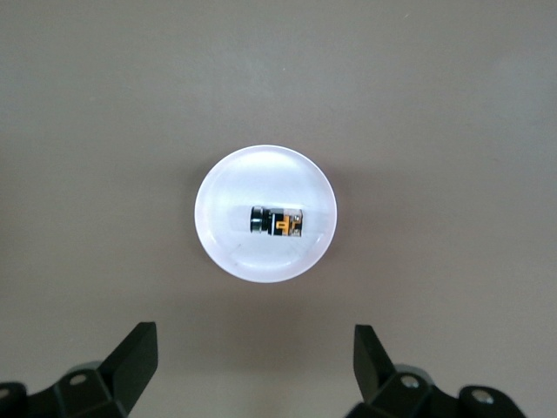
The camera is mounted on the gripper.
Query: Can I get the width of the white plate?
Result: 18 centimeters
